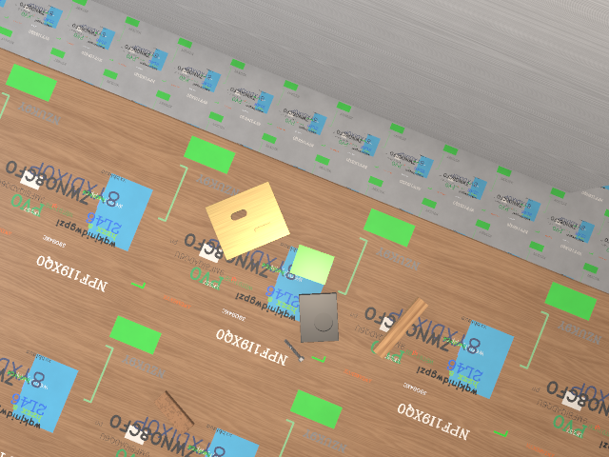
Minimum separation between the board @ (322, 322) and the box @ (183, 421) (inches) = 7.6 in
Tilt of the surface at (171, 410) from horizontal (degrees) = 1°
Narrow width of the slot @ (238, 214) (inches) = 0.4 in
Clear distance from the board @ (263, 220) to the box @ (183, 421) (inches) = 8.1 in
